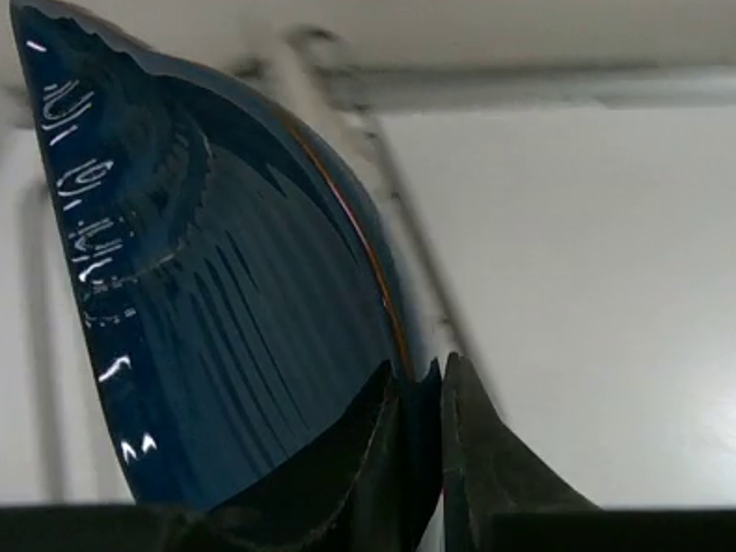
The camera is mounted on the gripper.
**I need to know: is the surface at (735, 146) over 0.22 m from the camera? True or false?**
true

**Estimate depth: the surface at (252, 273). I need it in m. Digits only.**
0.177

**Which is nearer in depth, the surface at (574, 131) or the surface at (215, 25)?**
surface at (574, 131)

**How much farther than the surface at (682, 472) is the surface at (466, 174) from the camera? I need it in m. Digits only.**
0.144

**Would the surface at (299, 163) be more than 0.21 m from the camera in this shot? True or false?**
false

